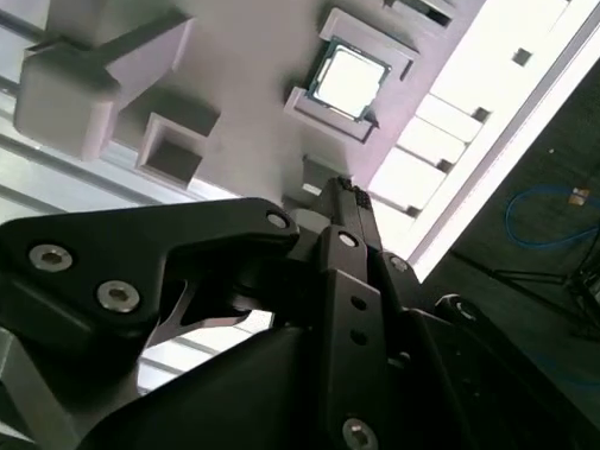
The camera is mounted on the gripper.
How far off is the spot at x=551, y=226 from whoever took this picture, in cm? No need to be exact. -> 131
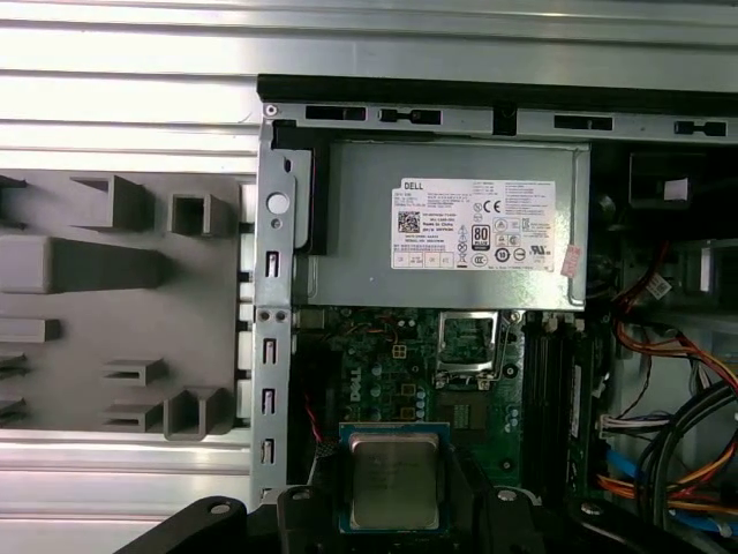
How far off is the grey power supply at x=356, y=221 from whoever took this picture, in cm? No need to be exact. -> 21
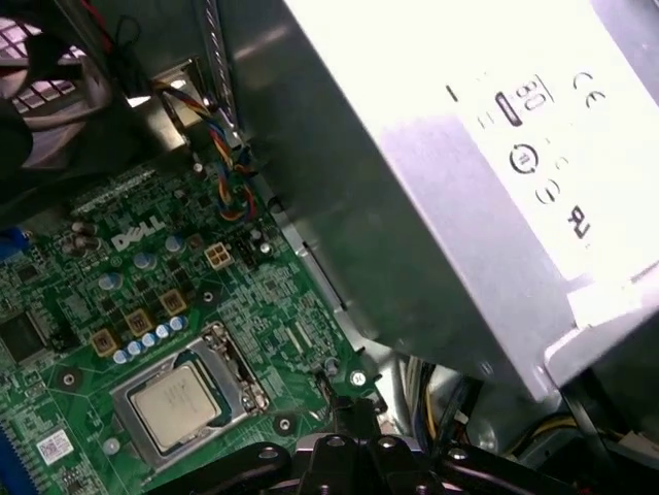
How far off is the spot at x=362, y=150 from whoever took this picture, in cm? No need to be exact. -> 9
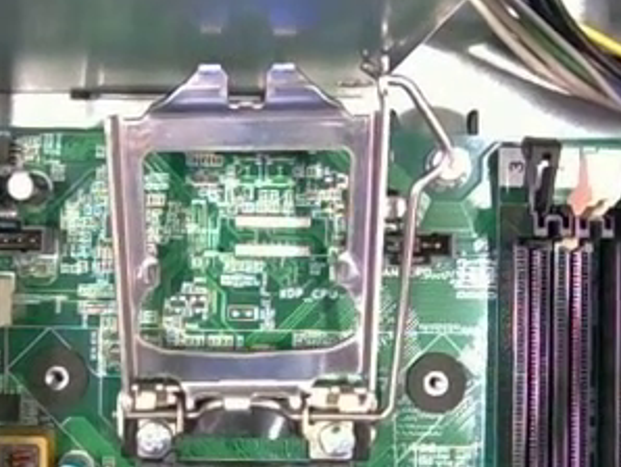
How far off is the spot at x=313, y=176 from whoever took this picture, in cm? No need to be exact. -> 17
